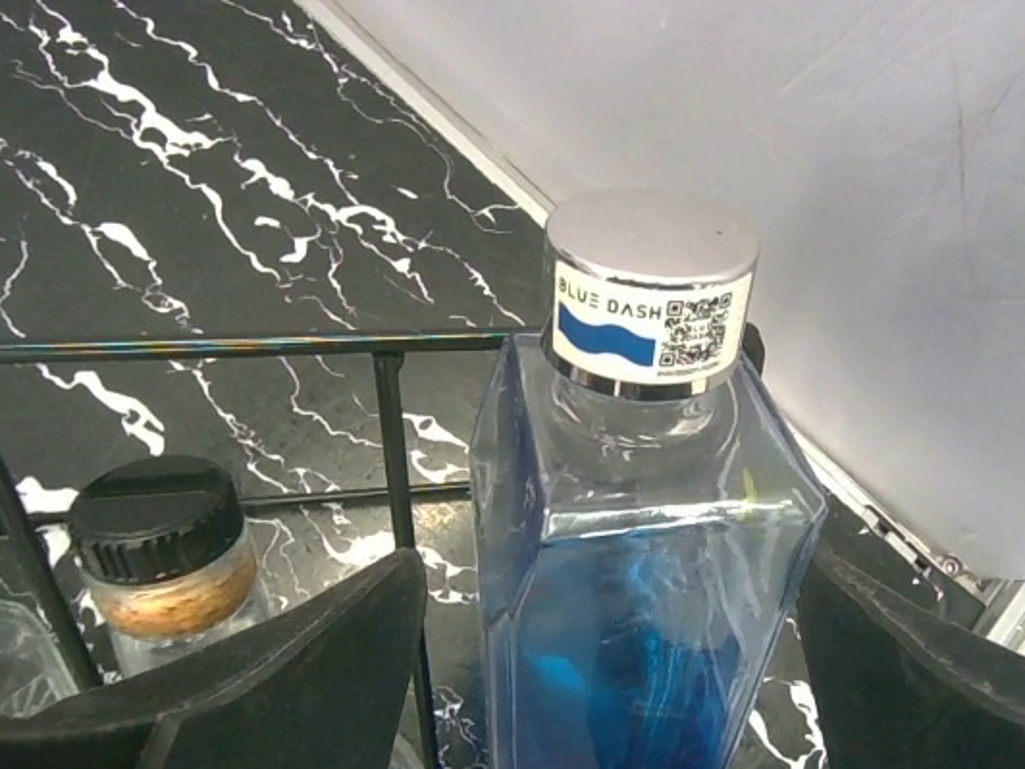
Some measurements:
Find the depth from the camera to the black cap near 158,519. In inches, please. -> ~5.3 inches
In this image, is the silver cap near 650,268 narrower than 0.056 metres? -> yes
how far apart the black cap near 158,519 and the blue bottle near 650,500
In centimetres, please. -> ~8.9 centimetres
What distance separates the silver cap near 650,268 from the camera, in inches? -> ~4.2 inches
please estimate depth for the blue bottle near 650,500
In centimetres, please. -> ~12.2 centimetres
